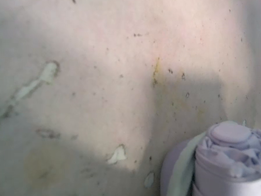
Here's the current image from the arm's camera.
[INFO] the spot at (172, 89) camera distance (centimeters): 10
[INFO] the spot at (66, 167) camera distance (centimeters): 7
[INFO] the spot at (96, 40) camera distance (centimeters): 7
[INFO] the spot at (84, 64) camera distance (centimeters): 7
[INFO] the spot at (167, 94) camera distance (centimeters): 10
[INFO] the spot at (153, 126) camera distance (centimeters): 9
